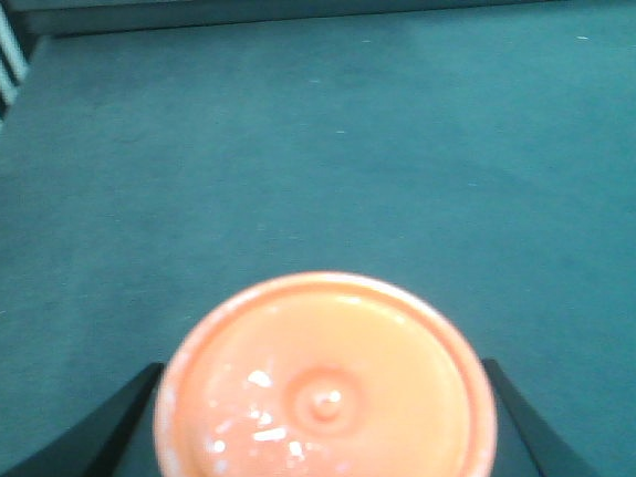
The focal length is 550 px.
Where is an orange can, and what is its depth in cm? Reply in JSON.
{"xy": [324, 404], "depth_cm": 8.8}
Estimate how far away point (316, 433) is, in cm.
8.6
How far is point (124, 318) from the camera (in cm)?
49.9
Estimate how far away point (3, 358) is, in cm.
47.8
